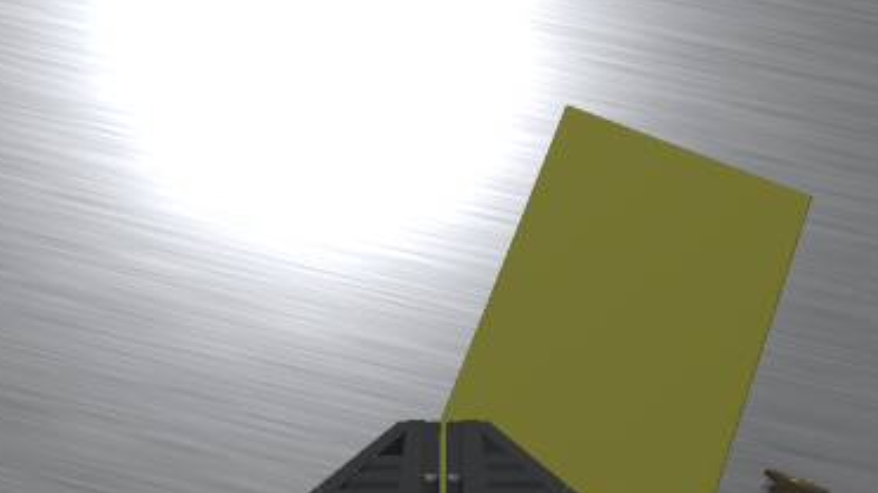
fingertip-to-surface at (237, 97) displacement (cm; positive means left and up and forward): (5.6, 3.6, 14.7)
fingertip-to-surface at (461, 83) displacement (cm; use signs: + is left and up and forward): (-0.5, 4.0, 14.5)
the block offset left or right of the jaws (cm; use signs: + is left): -4.1
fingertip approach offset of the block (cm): 8.1
